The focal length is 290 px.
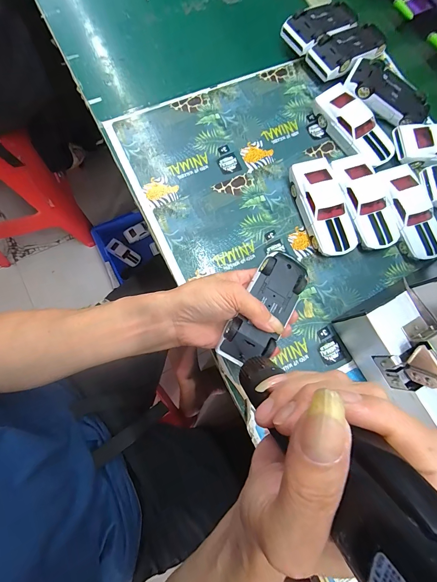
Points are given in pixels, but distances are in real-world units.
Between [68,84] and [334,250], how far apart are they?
625 millimetres

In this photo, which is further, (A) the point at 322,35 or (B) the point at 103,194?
(B) the point at 103,194

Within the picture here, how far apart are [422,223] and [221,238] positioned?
0.260m

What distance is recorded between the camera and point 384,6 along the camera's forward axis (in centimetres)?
52.1

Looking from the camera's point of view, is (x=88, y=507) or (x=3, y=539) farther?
(x=88, y=507)

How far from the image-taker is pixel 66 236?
43.99 inches

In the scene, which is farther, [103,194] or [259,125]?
[103,194]

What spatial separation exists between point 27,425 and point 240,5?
67.0cm

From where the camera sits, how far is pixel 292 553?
0.347 feet

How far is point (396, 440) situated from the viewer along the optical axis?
0.369ft

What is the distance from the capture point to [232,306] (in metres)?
0.274

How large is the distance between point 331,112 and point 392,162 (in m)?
0.108

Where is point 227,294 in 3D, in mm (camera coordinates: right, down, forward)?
(9, 4, 272)

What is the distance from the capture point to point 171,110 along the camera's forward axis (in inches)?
16.36

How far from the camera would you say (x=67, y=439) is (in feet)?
1.214

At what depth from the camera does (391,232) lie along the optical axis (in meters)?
0.376

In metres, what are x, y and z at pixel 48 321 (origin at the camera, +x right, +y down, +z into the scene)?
(-0.176, 0.032, 0.304)

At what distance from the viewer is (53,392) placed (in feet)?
1.270

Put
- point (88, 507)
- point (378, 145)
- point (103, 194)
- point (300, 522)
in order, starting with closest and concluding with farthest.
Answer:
point (300, 522) < point (88, 507) < point (378, 145) < point (103, 194)

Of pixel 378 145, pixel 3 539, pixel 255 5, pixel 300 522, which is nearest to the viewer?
pixel 300 522

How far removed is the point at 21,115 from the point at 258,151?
546mm

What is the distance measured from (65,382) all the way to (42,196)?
64.7 cm

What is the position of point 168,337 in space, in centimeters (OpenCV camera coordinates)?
(-4.9, 4.6, 28.9)
